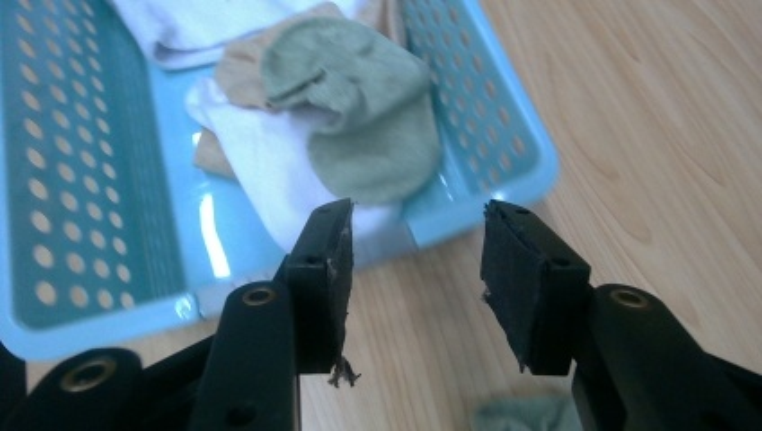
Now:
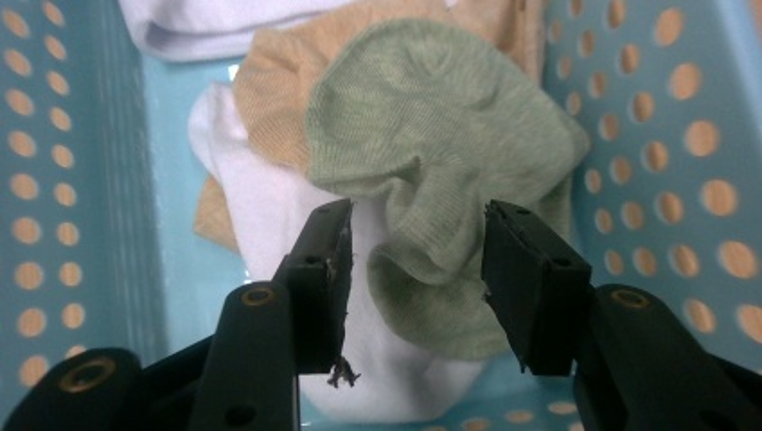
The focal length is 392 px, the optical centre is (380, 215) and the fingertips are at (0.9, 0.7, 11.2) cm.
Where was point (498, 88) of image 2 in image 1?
[372, 45]
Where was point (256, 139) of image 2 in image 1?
[231, 94]
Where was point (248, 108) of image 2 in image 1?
[225, 82]
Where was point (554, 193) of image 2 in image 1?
[417, 100]
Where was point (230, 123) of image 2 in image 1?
[214, 95]
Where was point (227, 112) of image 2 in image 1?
[211, 90]
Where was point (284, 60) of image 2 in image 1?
[246, 55]
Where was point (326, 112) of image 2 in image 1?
[272, 64]
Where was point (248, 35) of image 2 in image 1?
[220, 48]
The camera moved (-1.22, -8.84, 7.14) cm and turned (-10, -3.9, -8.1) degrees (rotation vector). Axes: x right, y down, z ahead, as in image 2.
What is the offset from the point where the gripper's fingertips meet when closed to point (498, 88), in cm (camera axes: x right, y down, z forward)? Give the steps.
Match in image 1: (372, 45)
Lens distortion: small
With the camera's turn undone = (372, 45) rotated by (10, 3.9, 8.1) degrees = (431, -42)
Disparity in y = -42 - 88 = -130 px
Pixels from centre = -42 - 215 = -257 px
Depth = (focal length · move down - pixels from centre · move ahead) / disparity = (392 · (-8.84) - (-257) · 7.14) / (-130) = (-3465.28 - (-1834.98)) / (-130) = -1630.3 / (-130) = 12.5 cm
Right of the camera = (x - centre x) · depth / focal length = (498 - 380) · 12.5 / 392 = 3.8 cm
Down from the camera = (y - centre y) · depth / focal length = (88 - 215) · 12.5 / 392 = -4.0 cm
From the fingertips = (right, down, depth) - fingertips = (3.8, -4.0, 12.5) - (0.9, 0.7, 11.2) = (2.9, -4.7, 1.3) cm
Between the fingers? no
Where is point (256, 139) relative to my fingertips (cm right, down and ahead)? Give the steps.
Match in image 1: (231, 94)
Lens distortion: small
With the camera's turn undone = (231, 94) rotated by (10, 3.9, 8.1) degrees = (275, -2)
Disparity in y = -2 - 139 = -141 px
Pixels from centre = -2 - 215 = -217 px
Depth = (focal length · move down - pixels from centre · move ahead) / disparity = (392 · (-8.84) - (-217) · 7.14) / (-141) = (-3465.28 - (-1549.38)) / (-141) = -1915.9 / (-141) = 13.6 cm
Right of the camera = (x - centre x) · depth / focal length = (256 - 380) · 13.6 / 392 = -4.3 cm
Down from the camera = (y - centre y) · depth / focal length = (139 - 215) · 13.6 / 392 = -2.6 cm
From the fingertips = (right, down, depth) - fingertips = (-4.3, -2.6, 13.6) - (0.9, 0.7, 11.2) = (-5.2, -3.3, 2.4) cm
Between the fingers? no
